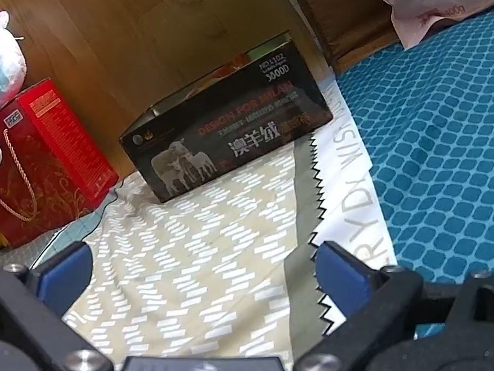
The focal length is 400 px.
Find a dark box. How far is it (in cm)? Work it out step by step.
Pixel: (259, 101)
Edge pixels: (136, 166), (311, 74)
Size in pixels = √((311 - 136)² + (166 - 74)²) = 198 px
True size ≈ 20.1 cm
Depth = focal length · true size / size in pixels = 400 · 20.1 / 198 = 40.6 cm
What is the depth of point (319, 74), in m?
0.510
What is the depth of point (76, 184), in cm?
55.6
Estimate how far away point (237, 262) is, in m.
0.260
